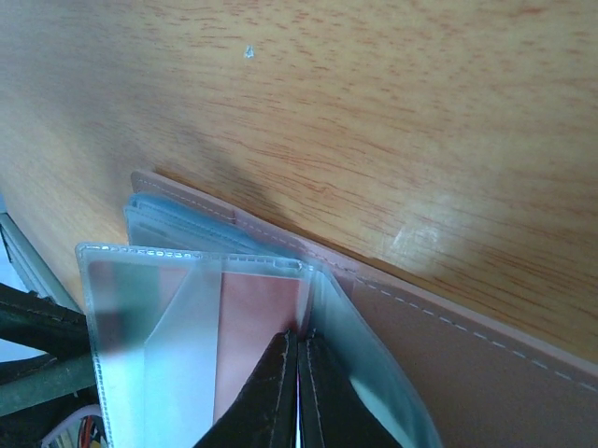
depth reading for the spot at pixel (129, 356) (inches) = 3.9
measured depth of the red card at (257, 327) (inches) = 3.6
farthest of the spot at pixel (68, 130) and the spot at pixel (377, 128) = spot at pixel (68, 130)
the spot at pixel (58, 295) vs the spot at pixel (418, 246) depth delta (inches) = 10.7
the spot at pixel (476, 327) z-depth (inches) = 2.5
